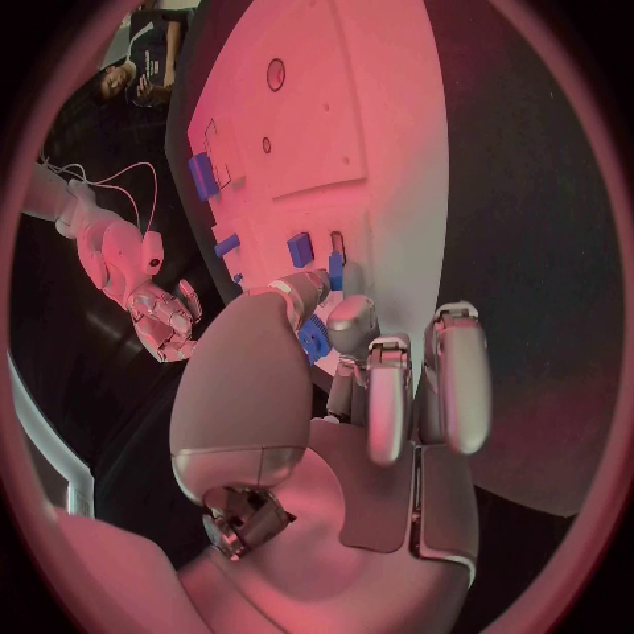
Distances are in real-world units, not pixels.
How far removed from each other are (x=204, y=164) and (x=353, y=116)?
24.3cm

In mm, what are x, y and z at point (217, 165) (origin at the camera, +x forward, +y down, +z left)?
(185, -163, 140)

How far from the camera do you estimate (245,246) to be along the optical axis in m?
0.267

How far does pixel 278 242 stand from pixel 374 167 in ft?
0.471

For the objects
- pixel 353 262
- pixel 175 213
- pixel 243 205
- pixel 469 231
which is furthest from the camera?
pixel 175 213

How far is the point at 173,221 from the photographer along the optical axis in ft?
2.416

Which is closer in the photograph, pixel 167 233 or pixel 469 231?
pixel 469 231

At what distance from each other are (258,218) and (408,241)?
187 mm

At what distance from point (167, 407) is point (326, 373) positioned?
92.6 cm

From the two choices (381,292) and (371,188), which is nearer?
(371,188)

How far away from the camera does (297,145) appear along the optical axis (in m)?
0.121

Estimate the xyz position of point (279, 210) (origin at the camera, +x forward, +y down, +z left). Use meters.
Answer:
(0.183, -0.094, 0.047)

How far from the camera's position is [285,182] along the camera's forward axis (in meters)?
0.148

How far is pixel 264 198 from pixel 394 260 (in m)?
0.155

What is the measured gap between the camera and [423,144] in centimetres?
7.7

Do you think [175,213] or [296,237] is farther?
[175,213]

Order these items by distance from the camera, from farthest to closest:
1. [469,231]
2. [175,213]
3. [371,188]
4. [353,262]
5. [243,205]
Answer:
1. [175,213]
2. [243,205]
3. [353,262]
4. [371,188]
5. [469,231]

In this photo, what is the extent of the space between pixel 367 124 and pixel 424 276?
0.096 meters

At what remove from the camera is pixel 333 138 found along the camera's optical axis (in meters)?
0.103

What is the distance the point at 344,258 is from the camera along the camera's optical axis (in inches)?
6.14

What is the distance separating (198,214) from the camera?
0.392m

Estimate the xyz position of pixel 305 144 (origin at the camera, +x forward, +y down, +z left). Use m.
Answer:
(0.117, -0.109, 0.013)

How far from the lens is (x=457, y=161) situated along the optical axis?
70 mm
